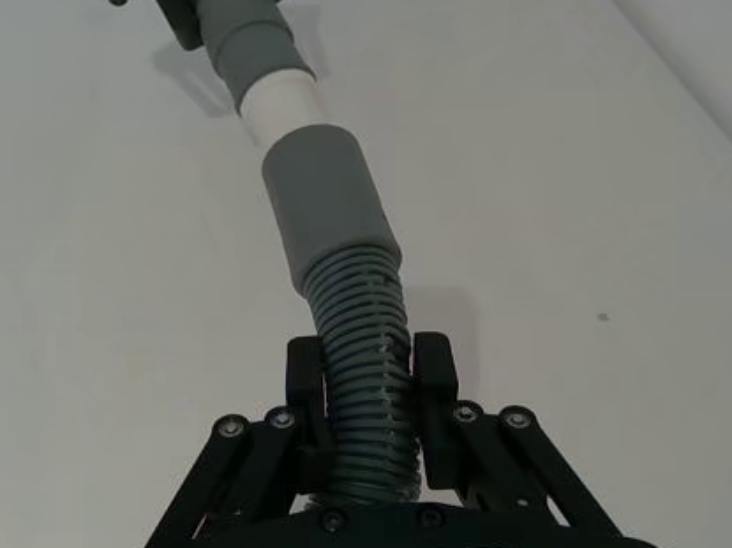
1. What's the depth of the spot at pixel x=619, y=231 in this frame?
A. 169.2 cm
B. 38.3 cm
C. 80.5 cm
B
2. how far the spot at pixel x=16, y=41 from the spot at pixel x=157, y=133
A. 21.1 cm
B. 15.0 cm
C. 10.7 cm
C
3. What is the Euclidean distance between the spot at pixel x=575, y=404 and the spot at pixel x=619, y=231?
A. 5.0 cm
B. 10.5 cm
B
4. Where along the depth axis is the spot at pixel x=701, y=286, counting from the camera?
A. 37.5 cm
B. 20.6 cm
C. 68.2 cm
A
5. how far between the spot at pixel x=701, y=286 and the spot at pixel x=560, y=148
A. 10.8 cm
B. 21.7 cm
A
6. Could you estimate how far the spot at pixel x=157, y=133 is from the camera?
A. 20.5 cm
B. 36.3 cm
B
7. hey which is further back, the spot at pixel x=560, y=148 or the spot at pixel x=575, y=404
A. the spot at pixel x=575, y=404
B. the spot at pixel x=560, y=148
B
